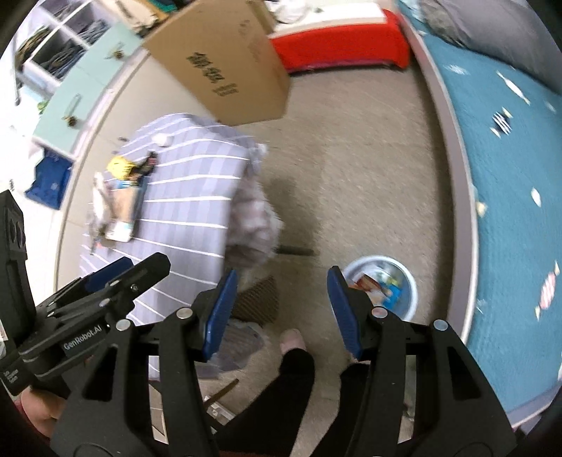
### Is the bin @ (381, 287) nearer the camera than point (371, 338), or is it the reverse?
Point (371, 338).

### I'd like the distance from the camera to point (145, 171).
330 millimetres.

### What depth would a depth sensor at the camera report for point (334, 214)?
931 millimetres.

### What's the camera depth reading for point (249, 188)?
317 millimetres.

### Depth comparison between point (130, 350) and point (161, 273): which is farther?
Point (161, 273).

